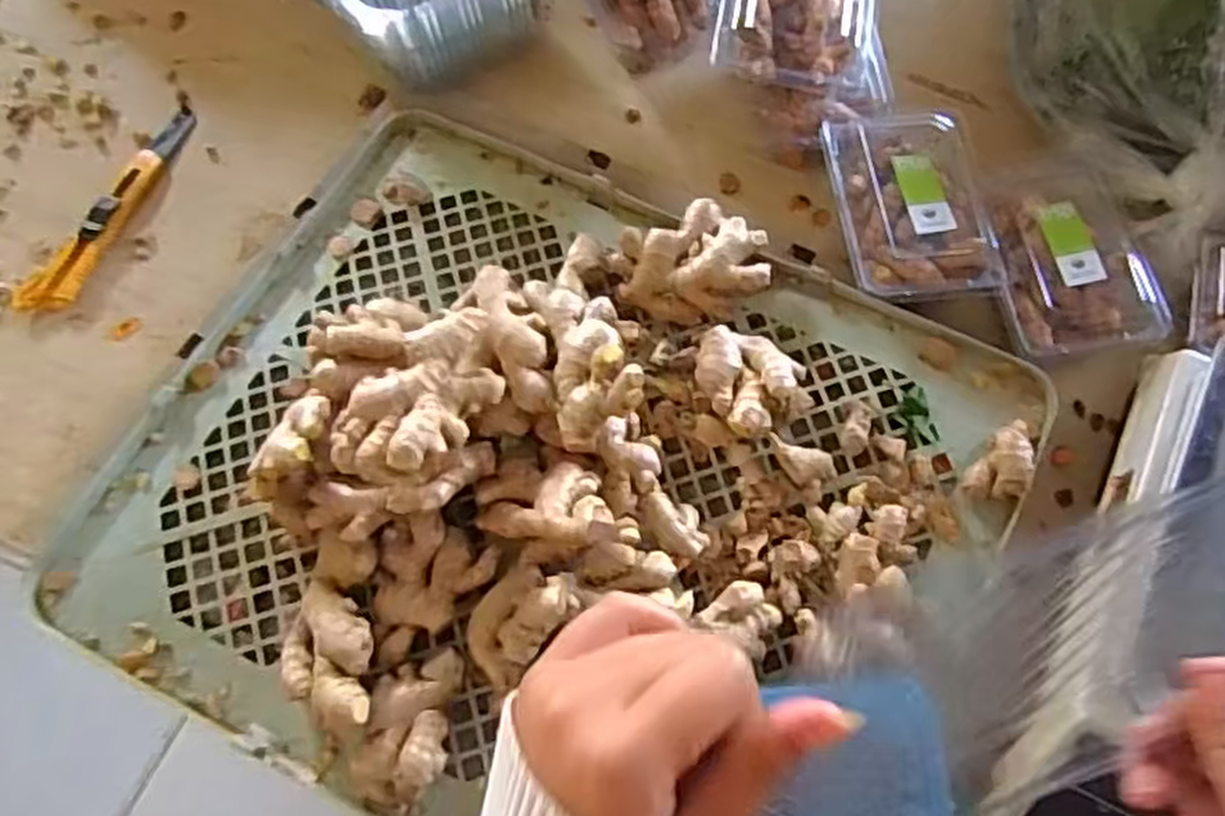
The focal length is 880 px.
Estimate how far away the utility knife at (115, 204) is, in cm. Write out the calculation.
Edges: (195, 115), (26, 313)
Physical span parallel to the image plane ≈ 18.7 cm
Span in the image = √((195 − 26)² + (313 − 115)²) = 260 px
Distance from the camera = focal length × physical span / span in the image = 880 × 18.7 / 260 = 63.3 cm
